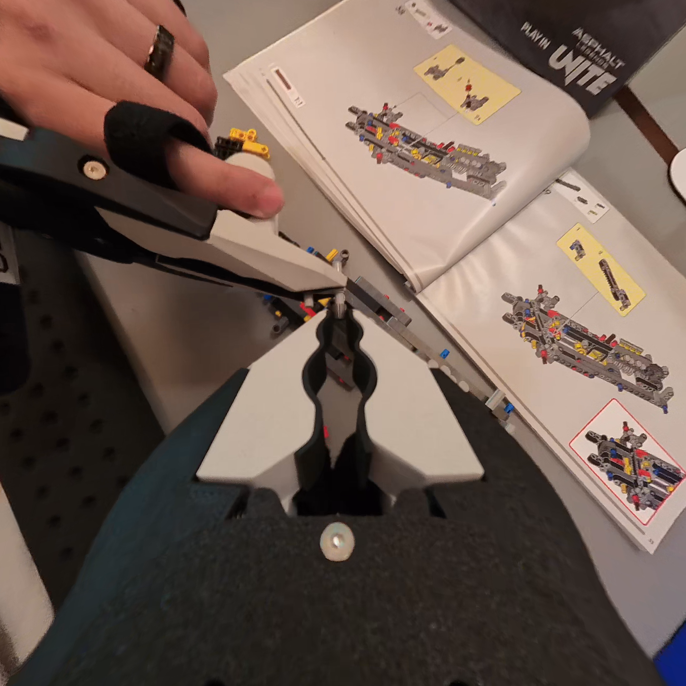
camera to the open instruction booklet located at [464, 208] distance pls
In metres, please. Format: JSON
=> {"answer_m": 0.236}
Distance of the point at [510, 150] relative to the open instruction booklet located at [464, 208]? In metres, please. Format: JSON
=> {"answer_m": 0.061}
Where along the depth axis is the point at [514, 110], counting from the camera? In metres, please. Format: JSON
=> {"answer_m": 0.243}
How far from the camera would you say the point at [510, 150] is? In metres, please. Format: JSON
=> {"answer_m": 0.237}
The point at [266, 485] and the point at [633, 571]: which is further from the camera? Format: JSON
=> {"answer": "point at [633, 571]"}
I want to know how far the point at [388, 73] is from the camera. In metres, please. Format: JSON
=> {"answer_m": 0.270}
Checking: how far is the point at [180, 86] from my camera right now? In metres, please. Format: JSON
=> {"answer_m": 0.126}
is the point at [582, 35] closer than 0.5 m to the camera
Format: JSON
=> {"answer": true}
